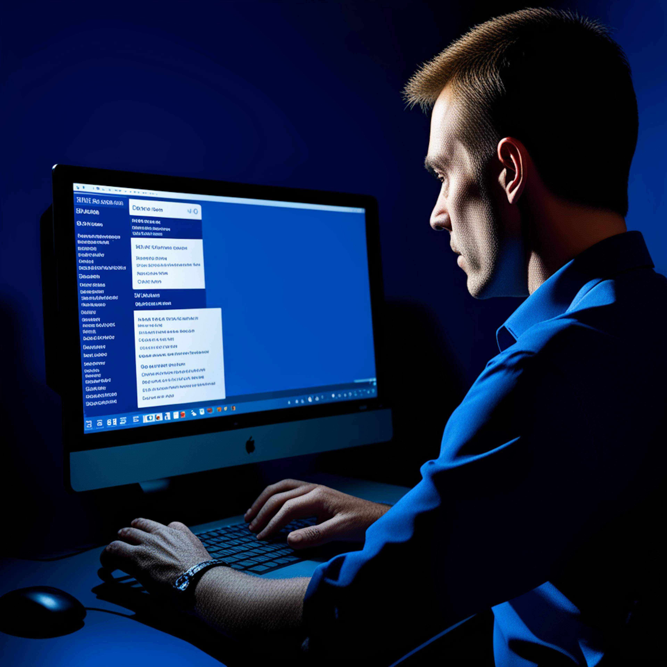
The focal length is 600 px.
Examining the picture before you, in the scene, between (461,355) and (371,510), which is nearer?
(371,510)

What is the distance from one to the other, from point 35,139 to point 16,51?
0.46 ft

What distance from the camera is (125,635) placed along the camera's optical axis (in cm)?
61

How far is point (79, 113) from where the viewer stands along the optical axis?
105 cm

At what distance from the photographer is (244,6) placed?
1274 mm

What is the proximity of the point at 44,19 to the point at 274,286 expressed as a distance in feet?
1.95

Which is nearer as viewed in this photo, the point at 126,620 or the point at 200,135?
the point at 126,620

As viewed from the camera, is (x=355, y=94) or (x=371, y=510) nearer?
(x=371, y=510)

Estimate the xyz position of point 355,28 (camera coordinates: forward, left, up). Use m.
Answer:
(1.47, -0.05, 0.75)

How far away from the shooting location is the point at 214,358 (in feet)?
3.27

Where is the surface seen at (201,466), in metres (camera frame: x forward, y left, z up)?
(0.96, 0.21, -0.22)

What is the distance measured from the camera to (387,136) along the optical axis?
1.54 m

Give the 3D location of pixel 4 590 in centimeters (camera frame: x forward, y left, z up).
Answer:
(76, 42, -33)

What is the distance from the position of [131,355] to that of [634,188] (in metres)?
1.20

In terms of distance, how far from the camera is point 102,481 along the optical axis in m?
0.86

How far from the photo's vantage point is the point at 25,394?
3.26 feet

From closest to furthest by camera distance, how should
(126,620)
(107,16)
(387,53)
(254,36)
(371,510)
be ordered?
1. (126,620)
2. (371,510)
3. (107,16)
4. (254,36)
5. (387,53)

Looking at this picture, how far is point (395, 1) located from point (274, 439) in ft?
3.83

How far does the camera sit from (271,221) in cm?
109

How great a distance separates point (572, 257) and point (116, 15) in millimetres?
933

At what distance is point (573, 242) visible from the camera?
682mm

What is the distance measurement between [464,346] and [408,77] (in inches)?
28.4

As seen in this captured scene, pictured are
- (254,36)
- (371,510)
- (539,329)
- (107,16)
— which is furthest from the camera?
(254,36)
